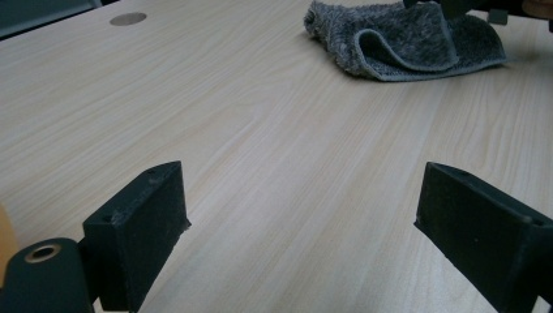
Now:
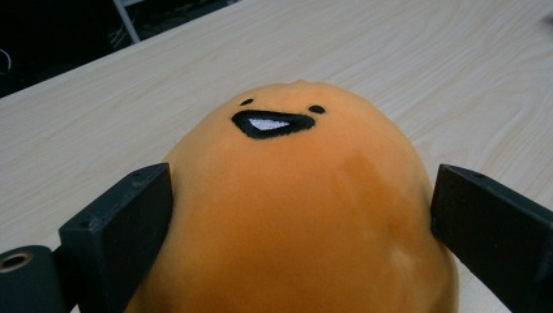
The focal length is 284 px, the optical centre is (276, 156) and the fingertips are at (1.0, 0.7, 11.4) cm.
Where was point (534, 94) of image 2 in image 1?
[268, 103]
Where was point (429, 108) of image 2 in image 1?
[167, 132]
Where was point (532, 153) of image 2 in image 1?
[246, 163]
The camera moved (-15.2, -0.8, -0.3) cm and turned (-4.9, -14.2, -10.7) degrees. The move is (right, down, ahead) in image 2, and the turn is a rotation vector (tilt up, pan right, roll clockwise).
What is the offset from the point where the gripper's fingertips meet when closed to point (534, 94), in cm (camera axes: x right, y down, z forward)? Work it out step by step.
Same point in image 1: (268, 103)
Lens distortion: small
With the camera's turn undone = (268, 103) rotated by (4.9, 14.2, 10.7) degrees = (353, 82)
Shift in x = 353 − 534 = -181 px
Pixels from centre = 353 − 276 = 77 px
Depth = (focal length × move right − pixels from centre × move ahead) / shift = (284 × (-15.2) − 77 × (-0.3)) / (-181) = (-4316.8 − (-23.1)) / (-181) = -4293.7 / (-181) = 23.7 cm
Right of the camera ≈ 21.7 cm
Down from the camera ≈ -5.3 cm
Offset = (right, down, depth) − fingertips = (21.7, -5.3, 23.7) − (1.0, 0.7, 11.4) = (20.7, -6.0, 12.3) cm
Between the fingers? no
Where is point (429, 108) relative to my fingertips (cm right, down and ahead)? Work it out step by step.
Same point in image 1: (167, 132)
Lens distortion: small
With the camera's turn undone = (167, 132) rotated by (4.9, 14.2, 10.7) degrees = (249, 97)
Shift in x = 249 − 429 = -180 px
Pixels from centre = 249 − 276 = -27 px
Depth = (focal length × move right − pixels from centre × move ahead) / shift = (284 × (-15.2) − (-27) × (-0.3)) / (-180) = (-4316.8 − 8.1) / (-180) = -4324.9 / (-180) = 24.0 cm
Right of the camera = (x − centre x) × depth / focal length = (429 − 276) × 24.0 / 284 = 12.9 cm
Down from the camera = (y − centre y) × depth / focal length = (108 − 156) × 24.0 / 284 = -4.1 cm
Offset = (right, down, depth) − fingertips = (12.9, -4.1, 24.0) − (1.0, 0.7, 11.4) = (11.9, -4.8, 12.6) cm
Between the fingers? no
